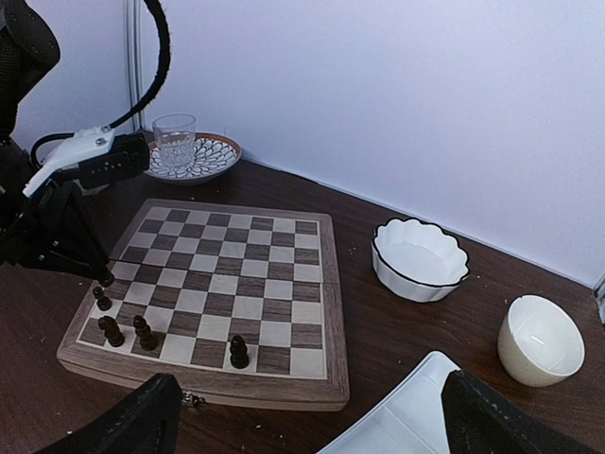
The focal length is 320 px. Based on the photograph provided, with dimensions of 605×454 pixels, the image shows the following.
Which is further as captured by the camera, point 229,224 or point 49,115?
point 49,115

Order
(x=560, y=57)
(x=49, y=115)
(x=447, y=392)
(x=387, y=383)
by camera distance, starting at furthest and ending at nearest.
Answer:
(x=49, y=115) > (x=560, y=57) > (x=387, y=383) > (x=447, y=392)

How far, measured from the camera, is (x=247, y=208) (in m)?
0.467

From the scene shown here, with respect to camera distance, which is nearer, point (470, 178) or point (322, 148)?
point (470, 178)

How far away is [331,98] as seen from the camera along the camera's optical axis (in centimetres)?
54.5

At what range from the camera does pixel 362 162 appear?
57.7 centimetres

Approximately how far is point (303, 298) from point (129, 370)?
0.644ft

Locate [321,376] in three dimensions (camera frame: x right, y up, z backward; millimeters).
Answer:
(13, -138, -269)

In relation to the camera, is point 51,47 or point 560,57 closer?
point 51,47

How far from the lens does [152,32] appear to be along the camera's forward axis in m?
0.629

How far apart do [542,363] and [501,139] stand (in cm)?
34.5

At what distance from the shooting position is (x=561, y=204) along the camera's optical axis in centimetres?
43.9

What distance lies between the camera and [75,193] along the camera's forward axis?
213 mm

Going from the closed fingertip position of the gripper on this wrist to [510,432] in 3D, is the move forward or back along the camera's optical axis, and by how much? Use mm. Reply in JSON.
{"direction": "back", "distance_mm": 39}

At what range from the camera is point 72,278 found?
337 mm

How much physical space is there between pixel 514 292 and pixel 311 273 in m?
0.322

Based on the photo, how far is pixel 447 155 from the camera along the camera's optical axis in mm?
502

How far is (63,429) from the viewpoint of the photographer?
0.193 metres

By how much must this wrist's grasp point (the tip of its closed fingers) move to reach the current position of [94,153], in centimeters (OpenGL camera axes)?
(-14.1, 10.1, -8.3)

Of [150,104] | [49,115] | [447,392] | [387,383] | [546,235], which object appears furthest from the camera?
[150,104]

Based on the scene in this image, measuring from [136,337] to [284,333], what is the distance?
14.8cm

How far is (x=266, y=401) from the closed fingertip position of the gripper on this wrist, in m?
0.189

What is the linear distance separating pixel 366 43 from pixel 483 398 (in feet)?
1.746

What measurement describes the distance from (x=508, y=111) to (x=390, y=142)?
212mm

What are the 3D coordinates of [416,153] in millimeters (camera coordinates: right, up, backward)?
(189, 122, -525)

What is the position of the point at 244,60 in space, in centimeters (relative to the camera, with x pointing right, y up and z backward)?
(-12.5, 32.8, -57.5)

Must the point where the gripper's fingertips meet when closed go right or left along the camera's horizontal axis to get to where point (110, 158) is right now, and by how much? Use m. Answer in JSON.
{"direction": "left", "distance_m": 0.132}
